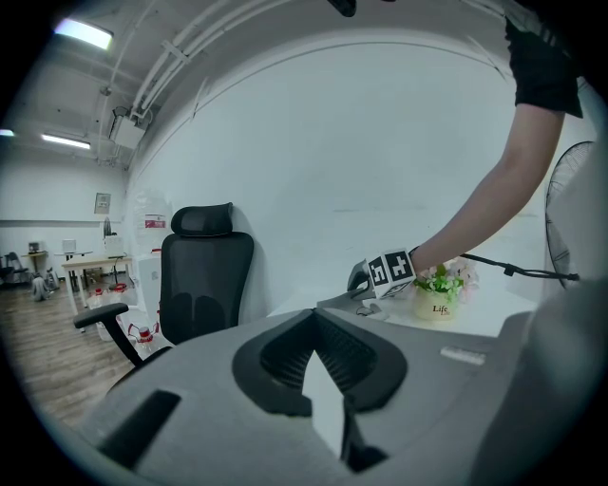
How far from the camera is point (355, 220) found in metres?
0.469

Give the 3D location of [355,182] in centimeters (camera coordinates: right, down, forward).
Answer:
(17.2, -20.4, 46.4)

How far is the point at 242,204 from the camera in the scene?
24.75 inches

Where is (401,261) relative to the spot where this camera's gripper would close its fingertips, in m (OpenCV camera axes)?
(0.166, -0.016, 0.123)

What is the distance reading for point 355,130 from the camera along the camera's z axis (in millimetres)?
452

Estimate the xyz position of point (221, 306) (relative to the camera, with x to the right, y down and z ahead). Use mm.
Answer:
(-342, 264, 504)

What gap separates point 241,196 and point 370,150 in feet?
1.909

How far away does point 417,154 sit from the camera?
38.5 centimetres

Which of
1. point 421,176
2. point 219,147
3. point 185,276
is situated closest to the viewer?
point 421,176

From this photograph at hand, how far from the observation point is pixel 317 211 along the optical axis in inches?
20.14

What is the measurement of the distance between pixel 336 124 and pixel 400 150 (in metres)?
0.265

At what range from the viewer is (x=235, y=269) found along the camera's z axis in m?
0.540

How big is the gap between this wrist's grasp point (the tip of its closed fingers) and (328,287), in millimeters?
417

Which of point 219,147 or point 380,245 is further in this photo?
point 219,147

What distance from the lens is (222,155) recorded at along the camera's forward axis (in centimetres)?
68.2

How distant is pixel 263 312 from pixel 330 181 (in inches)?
24.58

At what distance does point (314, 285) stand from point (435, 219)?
1.584 feet

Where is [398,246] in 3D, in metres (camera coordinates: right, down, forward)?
(0.302, 0.017, 0.423)

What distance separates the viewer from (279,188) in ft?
1.842

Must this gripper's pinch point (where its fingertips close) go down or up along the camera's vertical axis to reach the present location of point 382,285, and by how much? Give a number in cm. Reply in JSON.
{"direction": "down", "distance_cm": 2.9}

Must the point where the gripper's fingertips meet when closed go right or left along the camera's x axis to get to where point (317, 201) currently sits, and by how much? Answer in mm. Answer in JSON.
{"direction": "right", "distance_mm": 34}

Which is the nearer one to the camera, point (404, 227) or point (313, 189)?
point (404, 227)

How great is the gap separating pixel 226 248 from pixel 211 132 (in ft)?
2.803

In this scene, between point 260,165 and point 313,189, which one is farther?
point 260,165

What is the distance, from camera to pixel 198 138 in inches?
31.24

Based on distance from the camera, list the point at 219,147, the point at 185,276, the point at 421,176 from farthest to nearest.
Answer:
1. the point at 219,147
2. the point at 185,276
3. the point at 421,176

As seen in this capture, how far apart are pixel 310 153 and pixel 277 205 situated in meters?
0.247
